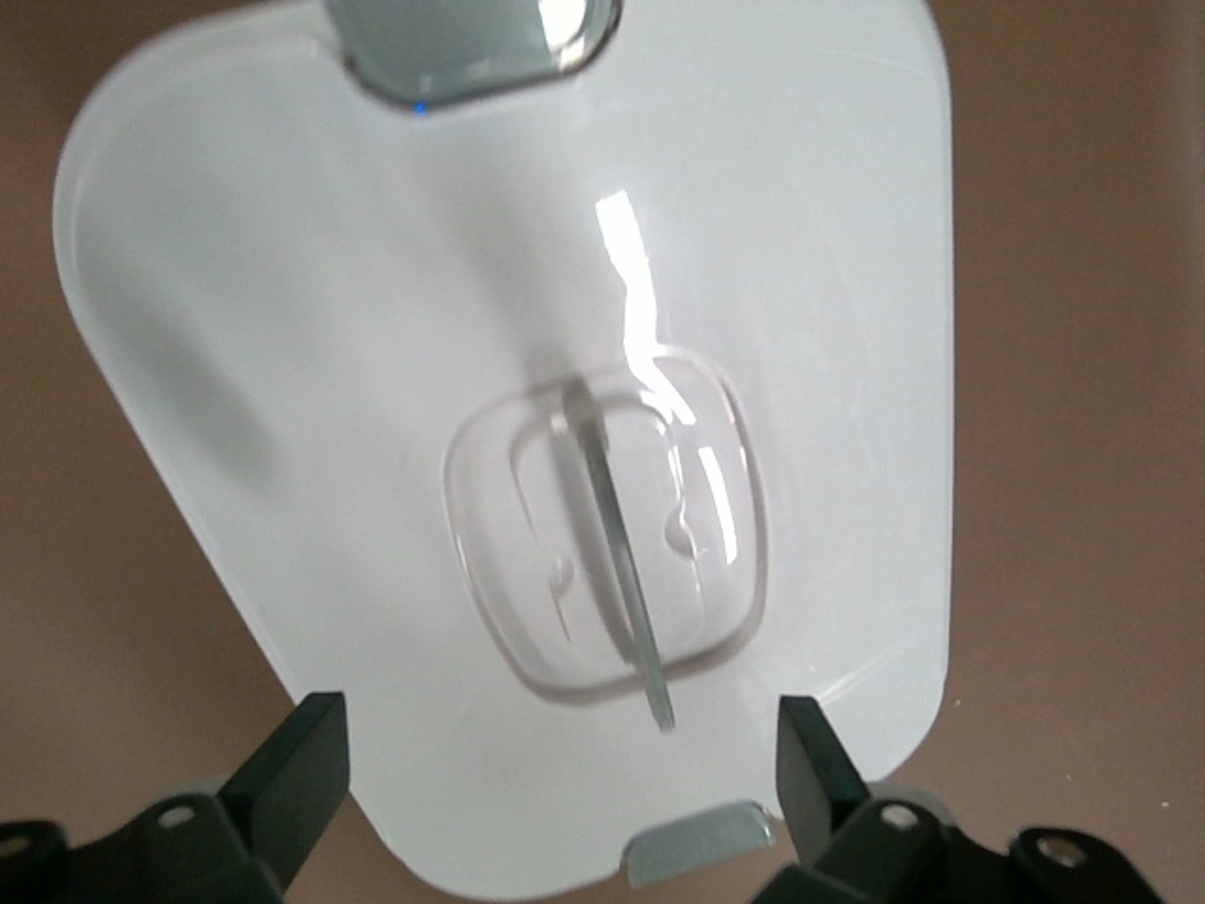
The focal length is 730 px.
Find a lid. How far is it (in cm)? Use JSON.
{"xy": [379, 283], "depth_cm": 18.6}
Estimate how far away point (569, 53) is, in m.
0.168
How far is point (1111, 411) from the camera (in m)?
0.439
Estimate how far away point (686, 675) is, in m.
0.266
